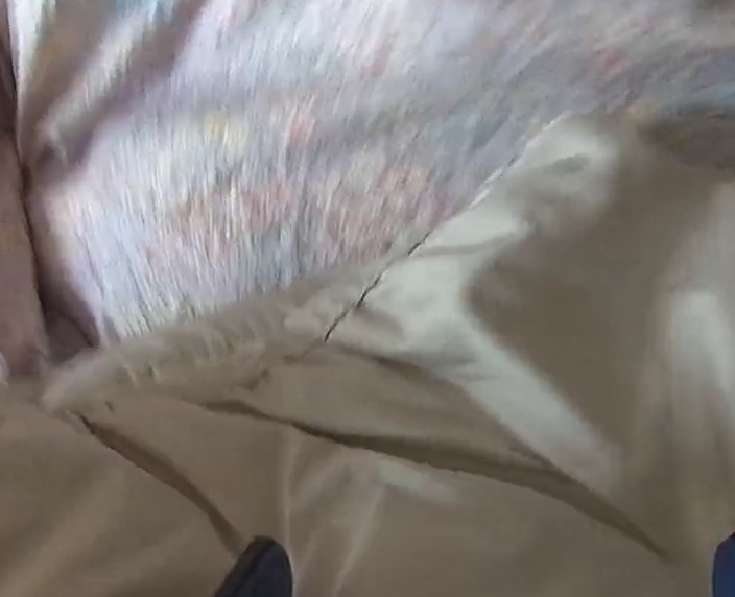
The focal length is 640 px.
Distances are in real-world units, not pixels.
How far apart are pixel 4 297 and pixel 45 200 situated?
0.05m

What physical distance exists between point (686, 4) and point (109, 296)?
0.829 ft

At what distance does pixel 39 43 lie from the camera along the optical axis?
0.834 feet

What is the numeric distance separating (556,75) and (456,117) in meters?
0.04

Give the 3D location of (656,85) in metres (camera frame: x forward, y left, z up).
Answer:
(0.187, -0.090, 0.073)

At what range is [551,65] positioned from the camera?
19.0 cm

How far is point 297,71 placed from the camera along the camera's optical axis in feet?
0.71

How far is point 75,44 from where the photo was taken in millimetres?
258

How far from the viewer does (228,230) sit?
24.0 centimetres

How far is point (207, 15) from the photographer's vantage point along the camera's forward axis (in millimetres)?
240

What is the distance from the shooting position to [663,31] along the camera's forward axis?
178 mm

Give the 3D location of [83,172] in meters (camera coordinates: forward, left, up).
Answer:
(0.266, 0.130, 0.059)

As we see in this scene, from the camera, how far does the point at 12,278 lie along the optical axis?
0.29 meters

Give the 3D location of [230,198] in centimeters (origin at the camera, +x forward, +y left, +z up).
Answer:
(23.6, 5.2, 3.8)

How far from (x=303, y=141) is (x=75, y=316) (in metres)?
0.15

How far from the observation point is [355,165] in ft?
0.72

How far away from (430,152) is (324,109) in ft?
0.13
